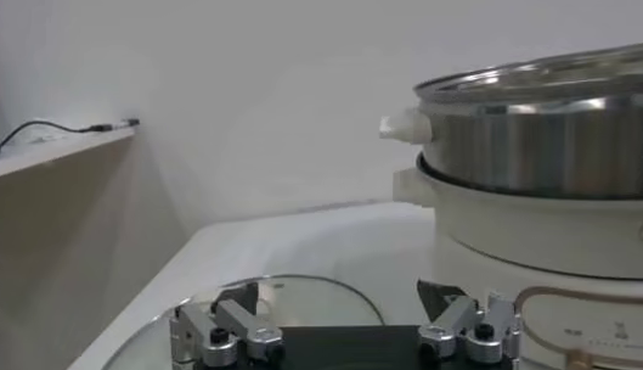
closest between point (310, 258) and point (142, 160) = point (310, 258)
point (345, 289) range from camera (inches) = 18
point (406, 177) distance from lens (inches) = 15
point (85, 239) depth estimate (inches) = 32
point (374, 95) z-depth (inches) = 27
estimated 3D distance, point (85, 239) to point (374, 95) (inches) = 25
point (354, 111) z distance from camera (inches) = 27
